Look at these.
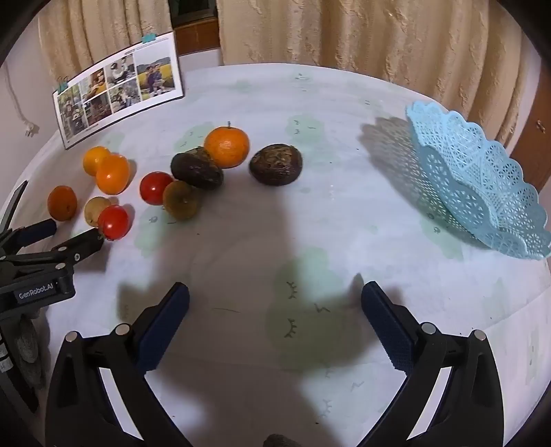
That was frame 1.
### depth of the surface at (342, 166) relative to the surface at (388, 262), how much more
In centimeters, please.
5.4

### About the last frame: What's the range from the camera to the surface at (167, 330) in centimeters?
7.8

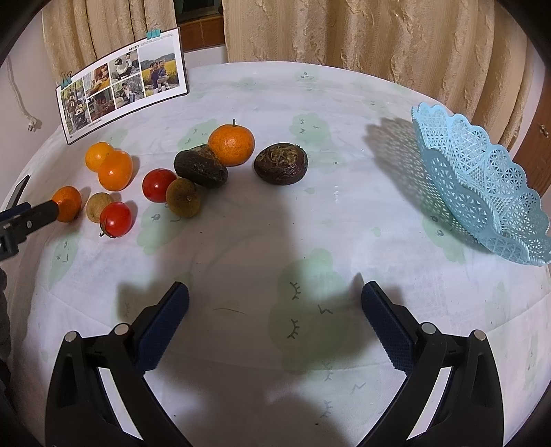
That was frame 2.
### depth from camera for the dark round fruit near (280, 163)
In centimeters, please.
14.8

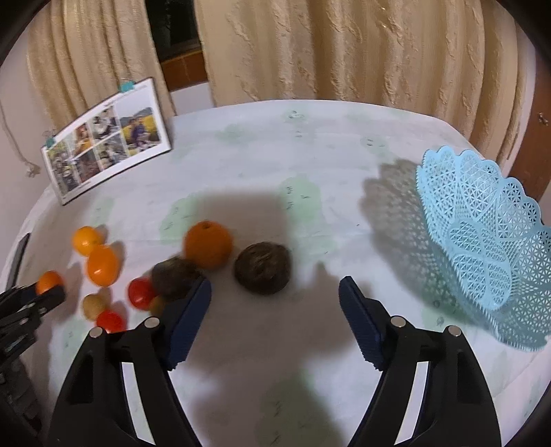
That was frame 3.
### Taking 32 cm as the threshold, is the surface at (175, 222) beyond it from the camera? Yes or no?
No

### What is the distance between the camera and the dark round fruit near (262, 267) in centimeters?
13.7

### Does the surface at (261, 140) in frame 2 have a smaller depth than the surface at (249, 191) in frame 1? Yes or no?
No

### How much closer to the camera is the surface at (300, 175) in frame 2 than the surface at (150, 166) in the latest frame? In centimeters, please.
14.2

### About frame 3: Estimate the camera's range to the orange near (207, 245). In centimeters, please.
14.4

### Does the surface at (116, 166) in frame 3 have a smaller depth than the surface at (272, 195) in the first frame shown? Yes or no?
No

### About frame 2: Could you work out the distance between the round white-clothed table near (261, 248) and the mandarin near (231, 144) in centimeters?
8.4

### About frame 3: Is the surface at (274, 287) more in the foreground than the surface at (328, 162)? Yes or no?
Yes

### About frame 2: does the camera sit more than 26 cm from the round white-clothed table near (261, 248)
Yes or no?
No

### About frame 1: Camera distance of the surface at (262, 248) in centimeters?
13.0

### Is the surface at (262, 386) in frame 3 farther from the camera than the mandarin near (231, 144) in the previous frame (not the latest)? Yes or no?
No

